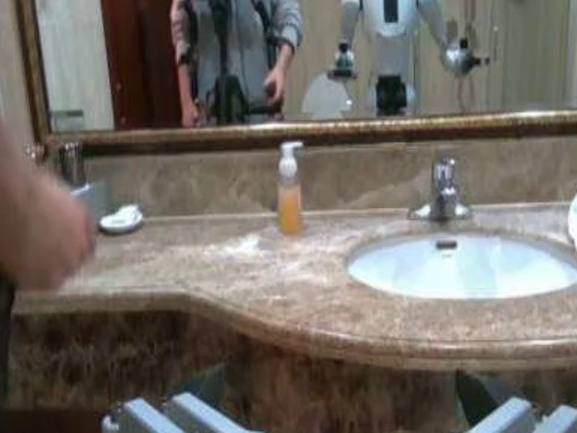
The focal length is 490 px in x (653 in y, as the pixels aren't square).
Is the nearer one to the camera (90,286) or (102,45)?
(90,286)

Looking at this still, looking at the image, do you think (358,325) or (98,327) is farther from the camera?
(98,327)

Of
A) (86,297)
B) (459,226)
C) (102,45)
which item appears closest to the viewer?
(86,297)

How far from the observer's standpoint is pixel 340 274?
803 mm

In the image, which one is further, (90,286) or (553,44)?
(553,44)

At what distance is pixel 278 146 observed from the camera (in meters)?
1.06

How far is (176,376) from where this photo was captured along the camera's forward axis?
2.768 ft

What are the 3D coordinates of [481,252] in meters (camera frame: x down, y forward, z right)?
(0.048, 0.868, 0.350)

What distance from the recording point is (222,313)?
73.5 cm

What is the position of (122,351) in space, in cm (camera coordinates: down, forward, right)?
(17.0, 84.4, -28.0)

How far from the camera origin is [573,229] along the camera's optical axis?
85.7 centimetres

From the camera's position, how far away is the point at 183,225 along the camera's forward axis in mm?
1068

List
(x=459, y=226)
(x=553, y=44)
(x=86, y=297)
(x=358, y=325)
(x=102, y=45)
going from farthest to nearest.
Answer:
1. (x=553, y=44)
2. (x=102, y=45)
3. (x=459, y=226)
4. (x=86, y=297)
5. (x=358, y=325)

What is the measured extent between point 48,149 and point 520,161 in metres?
1.01

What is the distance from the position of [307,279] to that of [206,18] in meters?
1.15

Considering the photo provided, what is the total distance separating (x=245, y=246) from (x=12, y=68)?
0.59 metres

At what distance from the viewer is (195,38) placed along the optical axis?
1716 mm

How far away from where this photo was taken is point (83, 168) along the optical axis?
1.07 m

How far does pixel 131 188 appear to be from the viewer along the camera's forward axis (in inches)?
43.85

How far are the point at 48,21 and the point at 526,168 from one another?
116.3 centimetres

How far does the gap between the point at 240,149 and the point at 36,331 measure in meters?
0.47

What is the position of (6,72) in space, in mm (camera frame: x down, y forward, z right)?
(-229, 1074, -596)

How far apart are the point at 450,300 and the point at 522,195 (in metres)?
0.45
